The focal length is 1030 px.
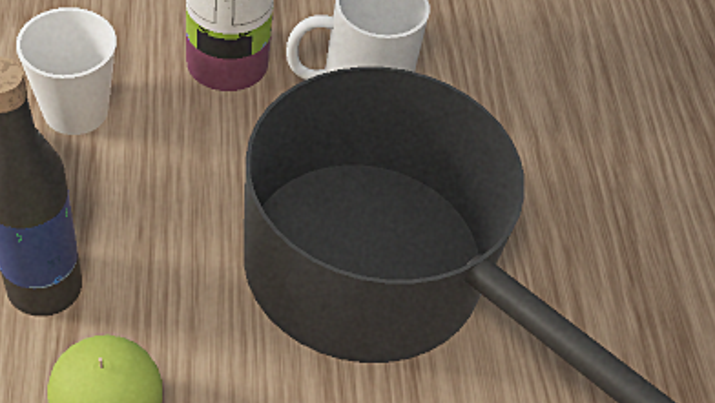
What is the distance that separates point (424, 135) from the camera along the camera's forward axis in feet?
2.799

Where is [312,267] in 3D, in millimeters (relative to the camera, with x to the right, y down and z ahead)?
(-30, 44, 697)

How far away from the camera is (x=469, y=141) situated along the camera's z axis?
825mm

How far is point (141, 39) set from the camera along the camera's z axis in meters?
0.961

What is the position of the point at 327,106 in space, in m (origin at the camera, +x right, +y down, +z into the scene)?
(-0.025, -0.075, 0.828)

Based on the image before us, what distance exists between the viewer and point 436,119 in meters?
0.835

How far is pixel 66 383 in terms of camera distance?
2.175 feet

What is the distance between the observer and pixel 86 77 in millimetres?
818

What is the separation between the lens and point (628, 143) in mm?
954

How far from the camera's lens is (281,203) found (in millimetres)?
859

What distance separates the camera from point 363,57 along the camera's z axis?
2.833 feet
